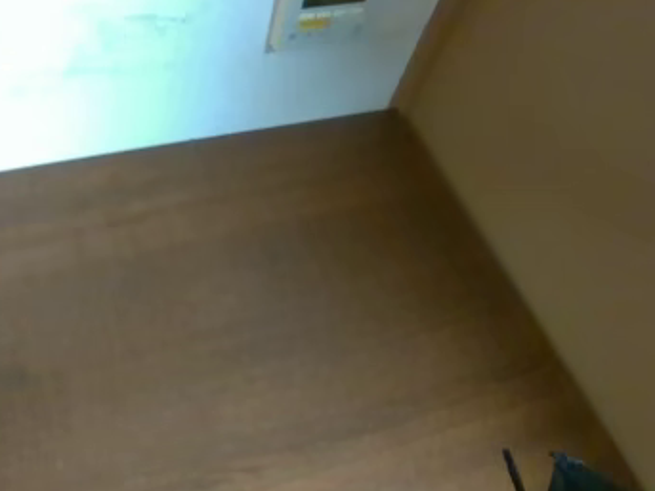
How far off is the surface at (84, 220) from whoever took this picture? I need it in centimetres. Roughly 68.8 centimetres from the viewpoint.
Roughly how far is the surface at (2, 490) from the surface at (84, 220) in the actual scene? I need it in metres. Somewhere around 0.305 metres.
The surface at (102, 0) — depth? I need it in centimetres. Roughly 58.7 centimetres from the viewpoint.
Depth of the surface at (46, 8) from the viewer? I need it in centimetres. The depth is 56.7 centimetres.
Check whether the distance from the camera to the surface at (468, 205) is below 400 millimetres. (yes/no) No.
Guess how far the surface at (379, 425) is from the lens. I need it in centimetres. Its depth is about 64.4 centimetres.
